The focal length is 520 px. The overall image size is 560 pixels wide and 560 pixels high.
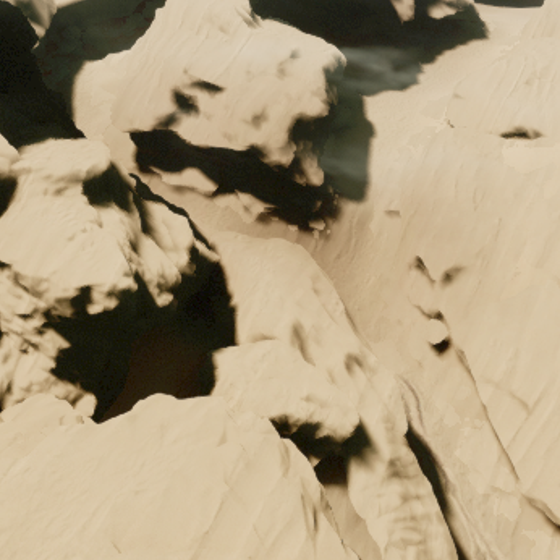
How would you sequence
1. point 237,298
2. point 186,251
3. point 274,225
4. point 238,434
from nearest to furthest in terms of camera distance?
point 238,434
point 186,251
point 237,298
point 274,225

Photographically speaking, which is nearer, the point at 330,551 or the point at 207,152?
the point at 330,551

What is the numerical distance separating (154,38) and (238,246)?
68.9ft

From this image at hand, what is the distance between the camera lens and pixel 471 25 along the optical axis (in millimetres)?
55570

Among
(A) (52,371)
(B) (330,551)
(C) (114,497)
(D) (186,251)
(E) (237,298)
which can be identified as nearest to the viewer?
(C) (114,497)

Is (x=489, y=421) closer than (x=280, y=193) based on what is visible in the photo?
Yes

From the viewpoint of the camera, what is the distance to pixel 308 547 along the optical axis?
1569cm

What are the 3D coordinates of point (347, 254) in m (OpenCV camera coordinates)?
(4.26, -1.74, 35.98)

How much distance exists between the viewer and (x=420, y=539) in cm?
2256

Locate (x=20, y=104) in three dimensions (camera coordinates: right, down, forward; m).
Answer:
(-14.13, -9.55, 26.22)

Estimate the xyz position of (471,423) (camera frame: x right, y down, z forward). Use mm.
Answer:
(10132, 7752, 30093)

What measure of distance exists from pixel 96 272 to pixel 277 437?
28.4 feet

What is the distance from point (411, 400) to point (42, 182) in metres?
22.7

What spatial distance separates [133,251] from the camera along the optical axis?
19.9 meters

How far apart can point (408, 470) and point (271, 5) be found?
46.5 meters

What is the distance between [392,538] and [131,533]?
1184 centimetres

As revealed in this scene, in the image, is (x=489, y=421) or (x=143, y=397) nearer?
(x=143, y=397)

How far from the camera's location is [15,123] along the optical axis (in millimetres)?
24113

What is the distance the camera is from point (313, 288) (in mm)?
28195

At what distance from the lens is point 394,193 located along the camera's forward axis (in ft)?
127

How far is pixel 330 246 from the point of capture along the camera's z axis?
1415 inches

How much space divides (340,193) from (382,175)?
390cm

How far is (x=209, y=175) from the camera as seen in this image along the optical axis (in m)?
35.6
